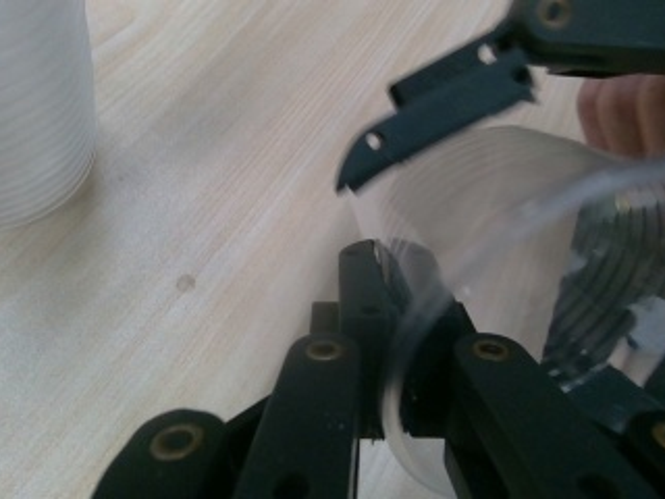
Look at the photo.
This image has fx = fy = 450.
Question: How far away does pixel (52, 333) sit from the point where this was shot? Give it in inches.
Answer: Approximately 5.4 in.

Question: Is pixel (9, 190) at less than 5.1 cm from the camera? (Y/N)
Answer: N.

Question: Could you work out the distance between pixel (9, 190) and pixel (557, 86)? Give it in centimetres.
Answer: Looks like 30.0 cm.

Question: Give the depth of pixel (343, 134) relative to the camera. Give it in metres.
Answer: 0.206 m, roughly.

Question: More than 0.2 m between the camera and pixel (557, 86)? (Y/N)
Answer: Y.

